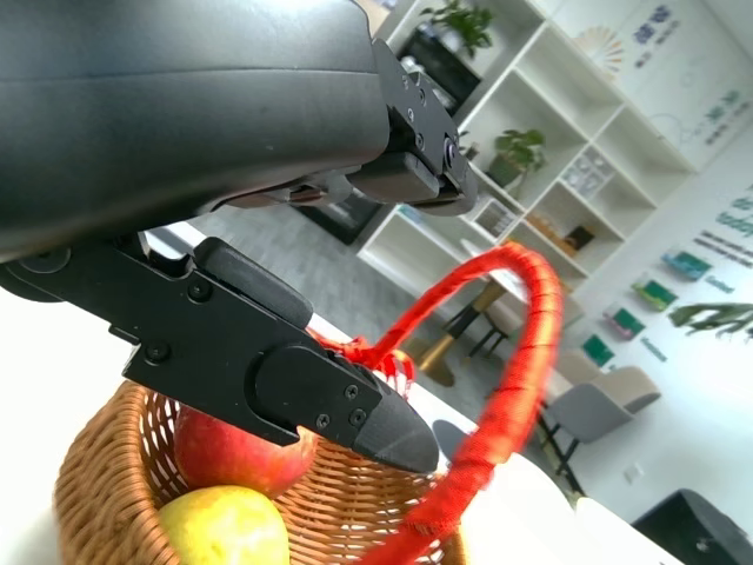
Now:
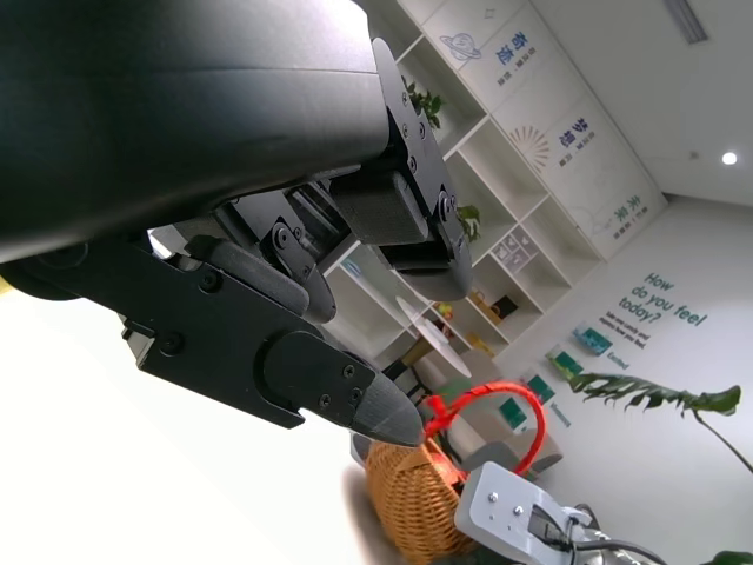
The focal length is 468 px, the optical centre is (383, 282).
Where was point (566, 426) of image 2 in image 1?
[661, 361]
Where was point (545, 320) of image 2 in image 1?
[627, 248]
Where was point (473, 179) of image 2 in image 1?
[534, 99]
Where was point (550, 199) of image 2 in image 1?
[626, 109]
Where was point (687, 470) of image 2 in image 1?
out of view
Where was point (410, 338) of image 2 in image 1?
[479, 282]
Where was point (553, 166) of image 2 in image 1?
[629, 69]
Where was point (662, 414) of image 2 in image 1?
out of view
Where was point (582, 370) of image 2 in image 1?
[678, 298]
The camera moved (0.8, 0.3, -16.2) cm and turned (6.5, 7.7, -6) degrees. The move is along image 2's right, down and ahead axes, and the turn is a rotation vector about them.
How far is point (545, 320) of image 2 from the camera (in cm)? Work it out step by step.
In image 1: (627, 248)
Lens distortion: small
With the camera's turn undone = (627, 248) rotated by (-6.5, -7.7, 6) degrees = (551, 323)
Shift in x = 551 − 545 = 6 px, too small to triangulate
Depth ≈ 392.6 cm
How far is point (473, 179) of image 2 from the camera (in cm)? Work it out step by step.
In image 1: (534, 99)
Lens distortion: small
With the camera's turn undone = (534, 99) rotated by (-6.5, -7.7, 6) degrees = (477, 175)
Shift in x = 477 − 473 = 4 px, too small to triangulate
Depth ≈ 374.7 cm
